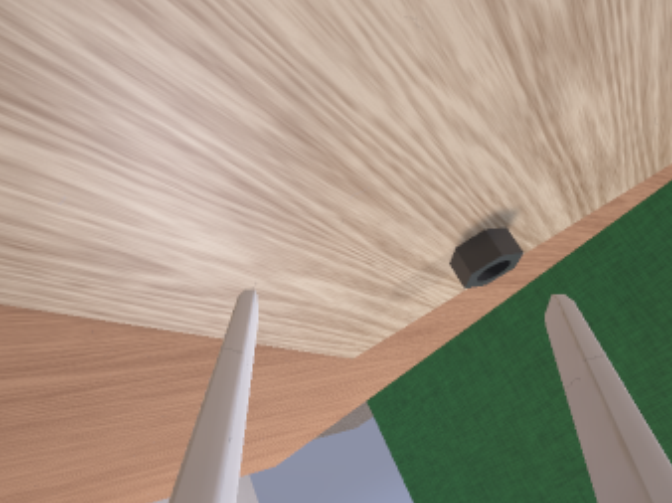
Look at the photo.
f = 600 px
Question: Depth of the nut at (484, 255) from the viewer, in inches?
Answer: 12.6 inches

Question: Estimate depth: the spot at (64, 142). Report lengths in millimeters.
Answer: 147 millimeters

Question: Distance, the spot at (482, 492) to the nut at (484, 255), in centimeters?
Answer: 47.8 centimeters

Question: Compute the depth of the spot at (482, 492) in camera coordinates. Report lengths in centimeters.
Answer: 70.6 centimeters

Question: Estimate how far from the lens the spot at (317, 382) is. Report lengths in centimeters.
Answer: 44.9 centimeters

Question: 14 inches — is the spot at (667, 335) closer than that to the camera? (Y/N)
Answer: N

